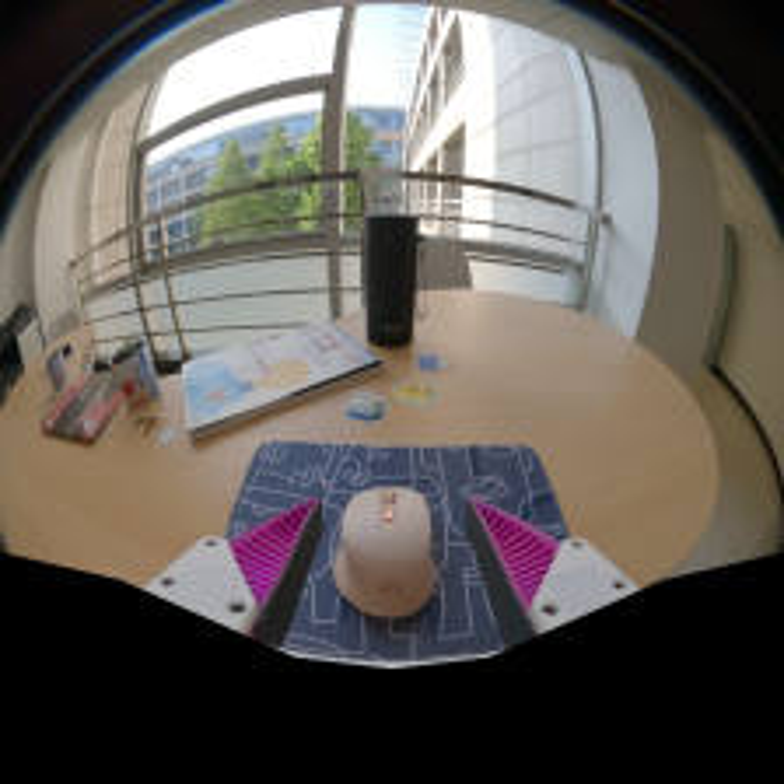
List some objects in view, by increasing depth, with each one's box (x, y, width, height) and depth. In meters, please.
dark blue mouse pad: [228, 441, 339, 224], 0.169 m
beige computer mouse: [332, 486, 102, 130], 0.171 m
blue sticker: [346, 392, 42, 28], 0.374 m
white book: [182, 322, 200, 119], 0.375 m
yellow sticker: [392, 382, 42, 24], 0.400 m
black tumbler: [360, 214, 60, 132], 0.411 m
blue sticker: [416, 354, 39, 17], 0.471 m
gray chair: [424, 234, 48, 56], 1.171 m

